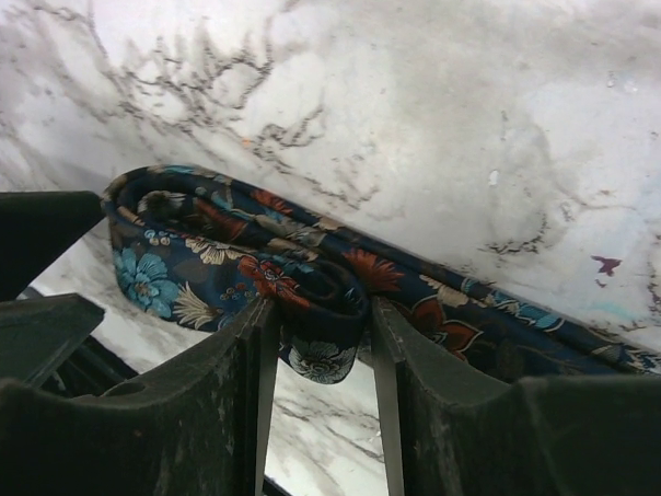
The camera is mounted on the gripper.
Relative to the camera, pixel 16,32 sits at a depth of 21.3 centimeters.
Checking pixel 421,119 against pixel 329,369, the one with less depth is pixel 421,119.
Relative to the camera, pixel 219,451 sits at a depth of 7.7 centimeters.
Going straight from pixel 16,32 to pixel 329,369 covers 22.4 centimeters.
